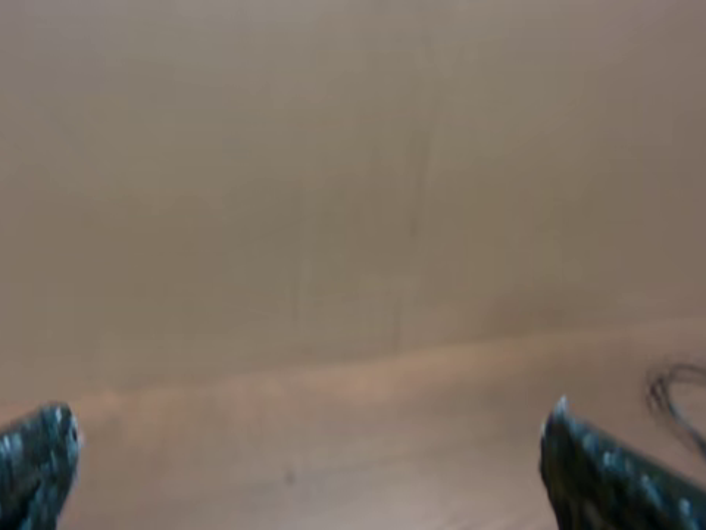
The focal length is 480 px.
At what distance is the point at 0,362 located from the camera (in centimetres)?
51.8

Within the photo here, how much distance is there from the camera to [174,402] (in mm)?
563

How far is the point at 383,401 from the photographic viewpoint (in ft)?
1.964

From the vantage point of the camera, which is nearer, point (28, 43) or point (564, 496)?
point (564, 496)

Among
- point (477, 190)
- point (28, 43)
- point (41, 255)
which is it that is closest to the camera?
point (28, 43)

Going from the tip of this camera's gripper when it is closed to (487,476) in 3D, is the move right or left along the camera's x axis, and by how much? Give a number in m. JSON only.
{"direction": "right", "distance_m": 0.150}

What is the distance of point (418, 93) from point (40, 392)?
56.3 centimetres

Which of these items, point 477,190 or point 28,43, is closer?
point 28,43

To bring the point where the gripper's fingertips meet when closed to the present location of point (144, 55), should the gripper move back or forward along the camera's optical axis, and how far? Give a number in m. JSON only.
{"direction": "forward", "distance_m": 0.322}

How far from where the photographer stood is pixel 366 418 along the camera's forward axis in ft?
1.878

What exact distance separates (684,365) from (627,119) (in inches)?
14.27

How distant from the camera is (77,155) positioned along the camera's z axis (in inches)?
17.33

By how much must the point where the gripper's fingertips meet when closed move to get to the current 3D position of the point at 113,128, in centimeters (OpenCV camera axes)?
(-22.0, -16.4, 34.5)

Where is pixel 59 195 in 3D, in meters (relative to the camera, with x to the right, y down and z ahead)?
(-0.292, -0.070, 0.453)

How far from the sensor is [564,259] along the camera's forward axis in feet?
2.297

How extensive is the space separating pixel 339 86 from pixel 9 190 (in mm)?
340

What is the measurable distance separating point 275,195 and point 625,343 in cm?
57.5

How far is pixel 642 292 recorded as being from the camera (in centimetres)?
78.4

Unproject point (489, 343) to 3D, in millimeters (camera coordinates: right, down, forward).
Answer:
(198, 116, 718)

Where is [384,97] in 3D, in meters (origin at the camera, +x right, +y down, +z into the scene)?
(0.032, -0.176, 0.507)

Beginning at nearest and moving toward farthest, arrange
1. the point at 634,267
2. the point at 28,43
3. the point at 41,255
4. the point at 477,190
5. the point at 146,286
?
the point at 28,43, the point at 41,255, the point at 146,286, the point at 477,190, the point at 634,267

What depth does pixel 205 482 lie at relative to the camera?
47.8 cm

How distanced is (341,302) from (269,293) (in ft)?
0.316

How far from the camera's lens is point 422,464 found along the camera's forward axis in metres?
0.525

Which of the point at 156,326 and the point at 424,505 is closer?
the point at 424,505

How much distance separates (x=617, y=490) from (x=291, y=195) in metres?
0.478

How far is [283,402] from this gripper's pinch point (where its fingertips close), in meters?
0.510
